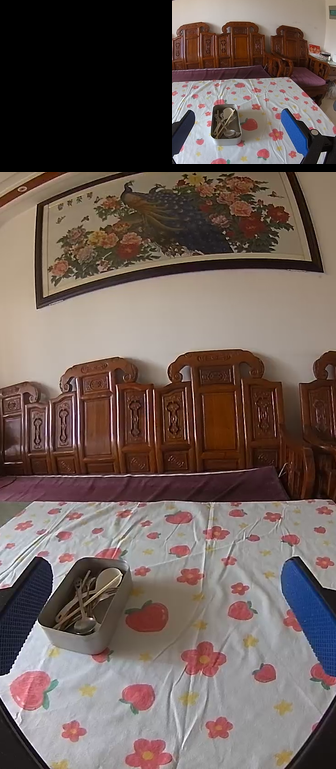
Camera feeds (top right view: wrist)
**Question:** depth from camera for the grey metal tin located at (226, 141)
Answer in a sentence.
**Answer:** From the viewpoint of this photo, the grey metal tin located at (226, 141) is 13.6 inches away.

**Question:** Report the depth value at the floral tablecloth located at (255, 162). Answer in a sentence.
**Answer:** Measured from the camera, the floral tablecloth located at (255, 162) is 12.3 inches away.

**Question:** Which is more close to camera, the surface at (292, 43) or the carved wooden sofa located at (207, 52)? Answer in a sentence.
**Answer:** Between the surface at (292, 43) and the carved wooden sofa located at (207, 52), the one more in the foreground is the carved wooden sofa located at (207, 52).

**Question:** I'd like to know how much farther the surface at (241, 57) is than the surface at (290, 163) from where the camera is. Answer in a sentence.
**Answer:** Subtracting the depth of the surface at (290, 163) from that of the surface at (241, 57) gives 45.2 inches.

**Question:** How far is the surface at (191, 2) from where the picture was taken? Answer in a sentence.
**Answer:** The camera is separated from the surface at (191, 2) by 40.5 inches.

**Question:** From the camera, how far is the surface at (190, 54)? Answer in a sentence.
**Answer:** In camera coordinates, the surface at (190, 54) has a depth of 50.5 inches.

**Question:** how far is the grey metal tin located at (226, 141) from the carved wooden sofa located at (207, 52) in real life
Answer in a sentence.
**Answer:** The direct distance between the carved wooden sofa located at (207, 52) and the grey metal tin located at (226, 141) works out to 50.7 inches.

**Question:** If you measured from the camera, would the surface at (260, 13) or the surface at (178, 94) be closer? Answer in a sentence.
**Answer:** In the depth comparison of the surface at (260, 13) and the surface at (178, 94), the closer one is the surface at (178, 94).

